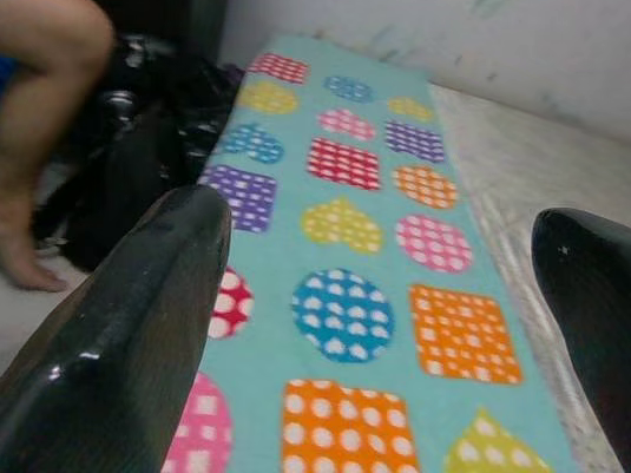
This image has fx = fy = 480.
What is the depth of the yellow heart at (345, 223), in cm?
73.5
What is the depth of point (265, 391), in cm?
47.3
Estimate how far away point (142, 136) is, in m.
0.876
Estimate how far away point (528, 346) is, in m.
0.639
